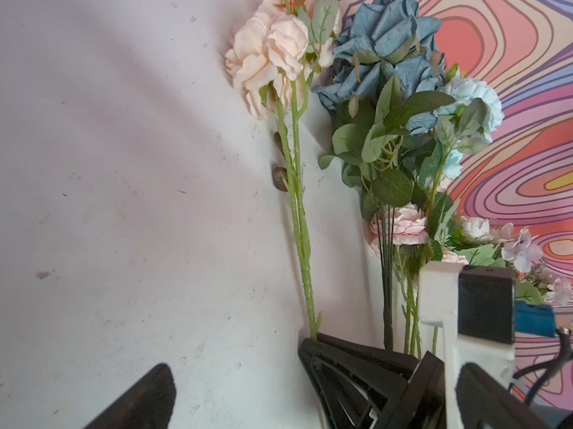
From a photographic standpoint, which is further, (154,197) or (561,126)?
(561,126)

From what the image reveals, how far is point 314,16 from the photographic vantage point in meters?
0.24

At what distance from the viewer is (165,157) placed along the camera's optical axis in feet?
0.61

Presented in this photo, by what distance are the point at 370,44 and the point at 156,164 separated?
0.20m

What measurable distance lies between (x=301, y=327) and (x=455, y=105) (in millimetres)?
261

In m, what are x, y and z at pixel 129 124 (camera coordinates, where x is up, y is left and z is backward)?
(0.047, 0.088, -0.175)

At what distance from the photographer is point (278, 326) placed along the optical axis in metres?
0.21

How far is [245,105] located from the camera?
0.796 feet

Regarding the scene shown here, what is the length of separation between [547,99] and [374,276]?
0.36m

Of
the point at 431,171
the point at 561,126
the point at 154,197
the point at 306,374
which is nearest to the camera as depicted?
the point at 154,197

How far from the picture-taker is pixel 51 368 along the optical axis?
131 millimetres

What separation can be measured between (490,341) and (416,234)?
188 mm

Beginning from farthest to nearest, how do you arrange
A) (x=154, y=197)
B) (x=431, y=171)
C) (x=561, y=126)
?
(x=561, y=126) > (x=431, y=171) > (x=154, y=197)

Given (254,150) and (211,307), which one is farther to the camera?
(254,150)

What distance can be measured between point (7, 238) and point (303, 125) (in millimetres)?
229

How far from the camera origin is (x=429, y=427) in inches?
5.98

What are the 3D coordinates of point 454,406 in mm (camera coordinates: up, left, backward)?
(-99, -93, -151)

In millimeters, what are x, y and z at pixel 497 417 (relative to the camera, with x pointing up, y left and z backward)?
(-48, -54, -69)

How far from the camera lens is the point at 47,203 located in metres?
0.14

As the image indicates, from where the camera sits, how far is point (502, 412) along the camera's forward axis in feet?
0.22

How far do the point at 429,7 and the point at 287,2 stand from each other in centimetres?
23.2

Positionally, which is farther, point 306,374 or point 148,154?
point 306,374

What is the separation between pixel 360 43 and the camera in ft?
0.83
